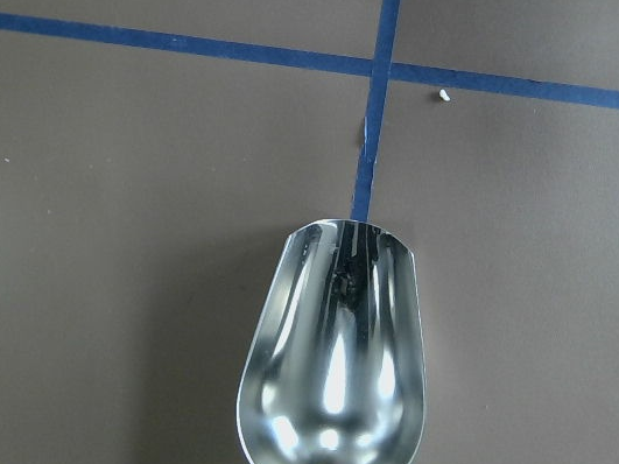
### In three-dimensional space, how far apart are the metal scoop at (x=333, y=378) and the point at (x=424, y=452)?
76 millimetres

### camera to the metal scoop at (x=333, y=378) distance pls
295 millimetres

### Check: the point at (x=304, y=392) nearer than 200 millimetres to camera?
no

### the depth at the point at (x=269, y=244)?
318 millimetres

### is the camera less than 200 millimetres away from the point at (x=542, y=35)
no

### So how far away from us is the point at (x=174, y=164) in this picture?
321 millimetres

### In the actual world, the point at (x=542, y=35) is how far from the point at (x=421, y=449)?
248 millimetres

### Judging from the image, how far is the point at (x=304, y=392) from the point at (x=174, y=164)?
151 millimetres

